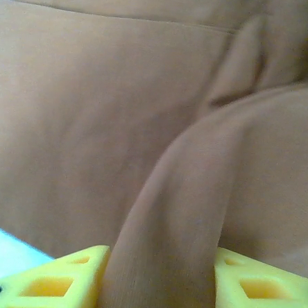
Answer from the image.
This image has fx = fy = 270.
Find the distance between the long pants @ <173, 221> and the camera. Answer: 3.4 in
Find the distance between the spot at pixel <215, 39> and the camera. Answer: 6.9 in
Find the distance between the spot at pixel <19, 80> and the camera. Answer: 9.1 in
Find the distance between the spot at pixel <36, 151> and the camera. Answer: 8.9 in
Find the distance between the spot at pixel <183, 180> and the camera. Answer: 3.9 in
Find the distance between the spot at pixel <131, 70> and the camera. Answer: 7.7 in
